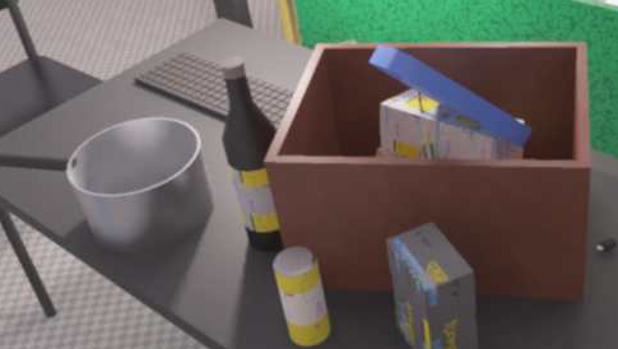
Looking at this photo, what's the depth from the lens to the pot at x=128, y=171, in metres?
~1.457 metres
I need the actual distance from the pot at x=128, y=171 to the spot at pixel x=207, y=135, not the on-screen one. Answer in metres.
~0.170 metres
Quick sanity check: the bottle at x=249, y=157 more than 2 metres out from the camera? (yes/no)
no
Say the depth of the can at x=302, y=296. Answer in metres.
~1.063 metres
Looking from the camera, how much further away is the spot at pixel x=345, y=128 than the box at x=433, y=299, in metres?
~0.418 metres
